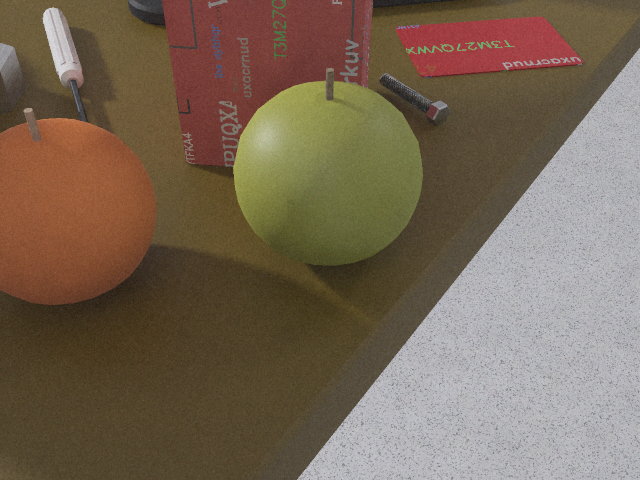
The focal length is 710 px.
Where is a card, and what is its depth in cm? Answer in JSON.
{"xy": [486, 47], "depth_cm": 37.4}
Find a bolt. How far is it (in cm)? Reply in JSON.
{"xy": [417, 100], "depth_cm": 32.5}
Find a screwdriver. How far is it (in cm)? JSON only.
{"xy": [65, 56], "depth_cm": 34.3}
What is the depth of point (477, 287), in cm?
134.4
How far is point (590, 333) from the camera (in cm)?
126.4
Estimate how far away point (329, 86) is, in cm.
22.2
